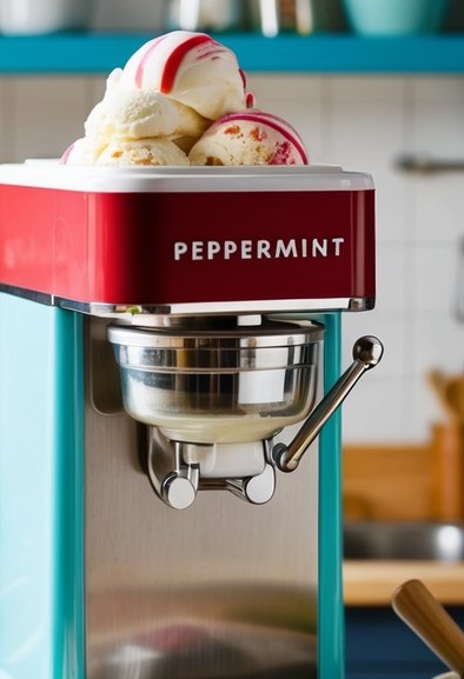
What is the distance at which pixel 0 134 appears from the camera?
3.31m

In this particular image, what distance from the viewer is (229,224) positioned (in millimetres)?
1339

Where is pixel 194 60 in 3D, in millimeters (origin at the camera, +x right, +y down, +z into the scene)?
(-29, -214, 1410)

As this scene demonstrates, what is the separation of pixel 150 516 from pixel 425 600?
0.23m

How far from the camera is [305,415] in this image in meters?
1.44

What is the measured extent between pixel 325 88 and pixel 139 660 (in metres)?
2.00

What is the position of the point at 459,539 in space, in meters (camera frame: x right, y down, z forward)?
(0.40, 0.35, 3.20)

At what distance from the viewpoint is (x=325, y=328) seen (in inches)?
60.2

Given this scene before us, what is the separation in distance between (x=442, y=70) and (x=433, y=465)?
725 mm

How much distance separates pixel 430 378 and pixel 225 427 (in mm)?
1983

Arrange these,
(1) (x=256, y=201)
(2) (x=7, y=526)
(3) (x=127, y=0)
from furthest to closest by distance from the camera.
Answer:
(3) (x=127, y=0), (2) (x=7, y=526), (1) (x=256, y=201)

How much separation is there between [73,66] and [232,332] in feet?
5.64

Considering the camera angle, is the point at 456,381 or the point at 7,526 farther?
the point at 456,381

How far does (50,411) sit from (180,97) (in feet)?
0.89

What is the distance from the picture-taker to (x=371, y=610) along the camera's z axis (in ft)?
9.02

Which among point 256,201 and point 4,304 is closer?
point 256,201

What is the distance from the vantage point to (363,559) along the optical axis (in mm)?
3254

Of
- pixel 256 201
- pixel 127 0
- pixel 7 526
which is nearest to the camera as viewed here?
pixel 256 201

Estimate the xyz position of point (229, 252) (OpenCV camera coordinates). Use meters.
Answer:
(0.00, -0.06, 1.34)

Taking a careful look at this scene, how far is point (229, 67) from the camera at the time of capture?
4.68ft

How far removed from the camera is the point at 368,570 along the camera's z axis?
2758mm

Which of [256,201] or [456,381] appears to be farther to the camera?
[456,381]

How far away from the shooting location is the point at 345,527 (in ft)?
10.7
